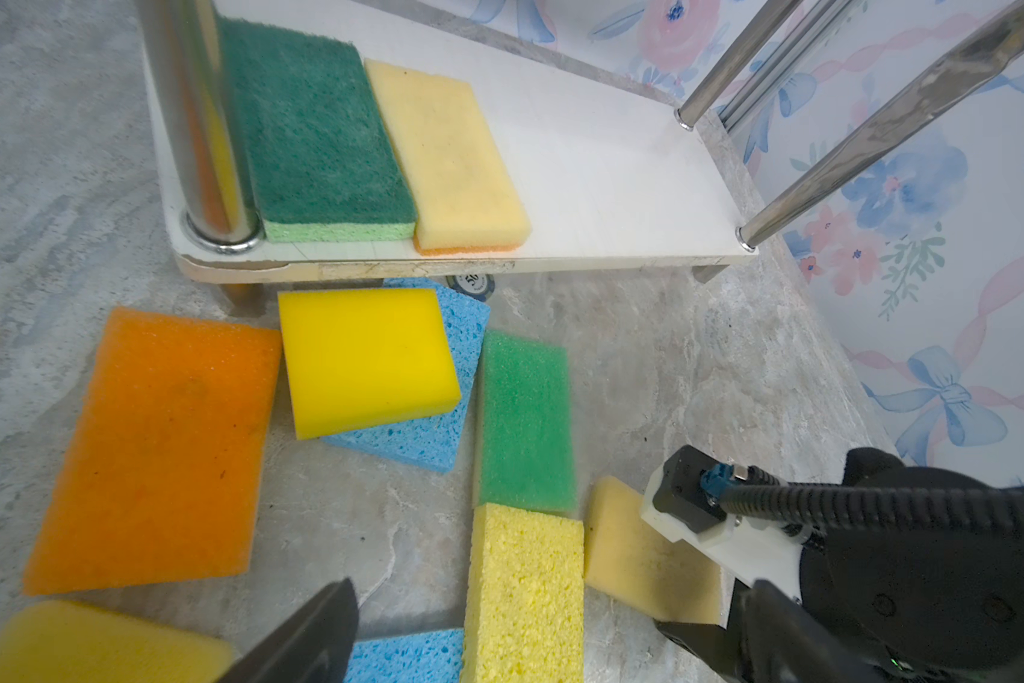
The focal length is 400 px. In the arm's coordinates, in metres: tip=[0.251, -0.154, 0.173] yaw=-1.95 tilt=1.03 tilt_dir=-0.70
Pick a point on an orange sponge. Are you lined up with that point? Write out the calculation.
Orange sponge: pixel (151, 513)
Going straight down, the gripper lands at: (404, 605)
Gap right in the picture ≈ -0.114 m
Gap up in the picture ≈ 0.033 m
Picture right, in the arm's axes = (cos(yaw), sin(yaw)) = (cos(-1.95), sin(-1.95)) = (-0.370, -0.929)
Picture up, in the arm's axes = (-sin(yaw), cos(yaw)) = (0.929, -0.370)
Move = gap right × picture right + gap up × picture up = -0.114 × (-0.370, -0.929) + 0.033 × (0.929, -0.370) = (0.073, 0.094) m
New position = tip + move = (0.251, -0.154) + (0.073, 0.094) = (0.324, -0.060) m
Length of the move = √(0.073² + 0.094²) = 0.119 m
Lined up (within 0.02 m)? 0.119 ≥ 0.02, so no
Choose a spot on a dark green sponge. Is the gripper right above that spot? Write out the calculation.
Dark green sponge: pixel (524, 460)
Going straight down, the gripper lands at: (404, 605)
Gap right in the picture ≈ 0.060 m
Gap up in the picture ≈ 0.078 m
Picture right, in the arm's axes = (cos(yaw), sin(yaw)) = (cos(-1.95), sin(-1.95)) = (-0.370, -0.929)
Picture up, in the arm's axes = (-sin(yaw), cos(yaw)) = (0.929, -0.370)
Move = gap right × picture right + gap up × picture up = 0.060 × (-0.370, -0.929) + 0.078 × (0.929, -0.370) = (0.050, -0.085) m
New position = tip + move = (0.251, -0.154) + (0.050, -0.085) = (0.301, -0.239) m
Length of the move = √(0.050² + (-0.085)²) = 0.099 m
Lined up (within 0.02 m)? 0.099 ≥ 0.02, so no
